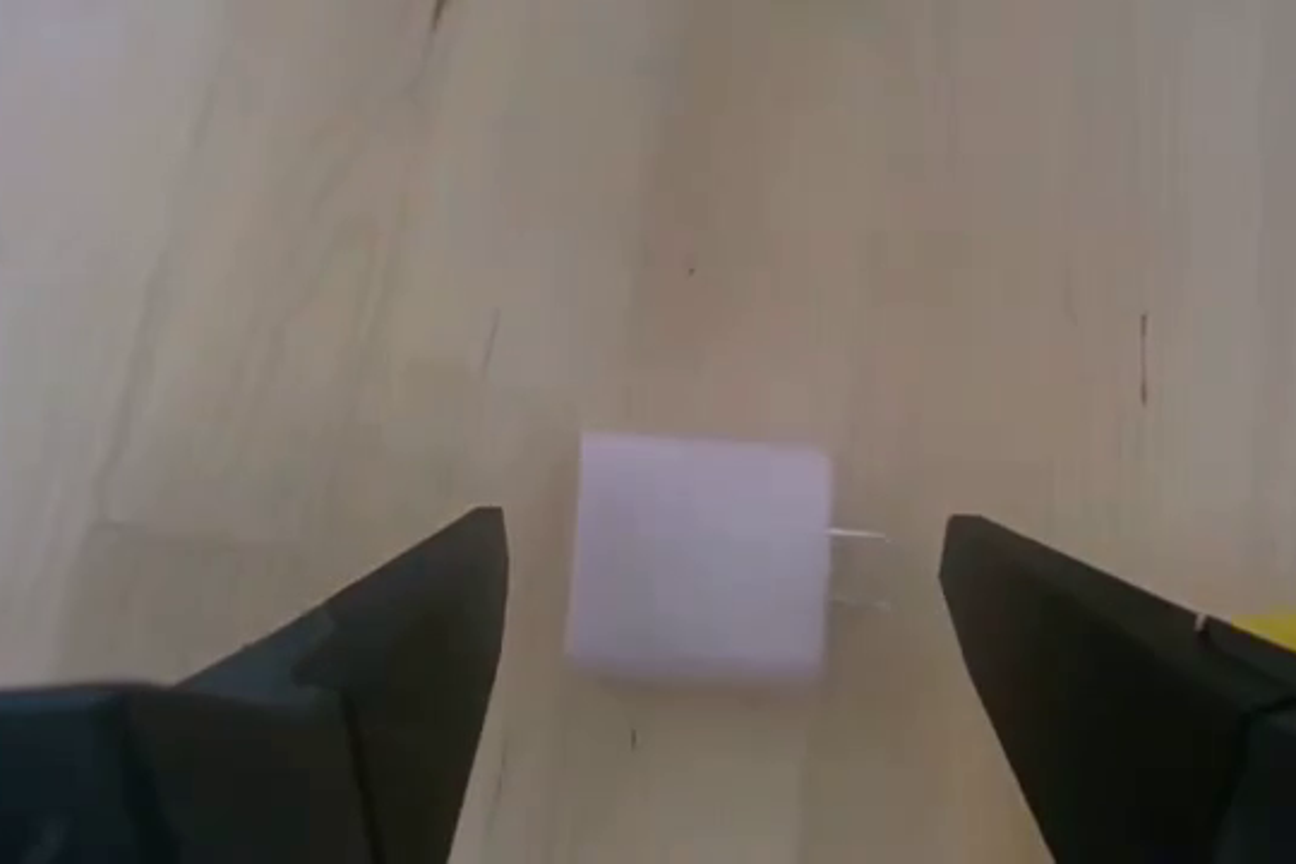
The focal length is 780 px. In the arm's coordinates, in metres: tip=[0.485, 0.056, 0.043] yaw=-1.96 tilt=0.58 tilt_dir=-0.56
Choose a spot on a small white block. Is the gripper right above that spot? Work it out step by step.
Small white block: at (699, 577)
Where the gripper would land: (701, 568)
Offset right in the picture ≈ 0.000 m
Offset up in the picture ≈ -0.002 m
Picture right, in the arm's axes = (cos(yaw), sin(yaw)) = (cos(-1.96), sin(-1.96)) = (-0.379, -0.925)
Picture up, in the arm's axes = (-sin(yaw), cos(yaw)) = (0.925, -0.379)
Move = offset right × picture right + offset up × picture up = 0.000 × (-0.379, -0.925) + (-0.002) × (0.925, -0.379) = (-0.002, 0.001) m
Target = tip + move = (0.485, 0.056) + (-0.002, 0.001) = (0.483, 0.057) m
Distance to move = √((-0.002)² + 0.001²) = 0.002 m
Lined up (within 0.02 m)? 0.002 < 0.02, so yes
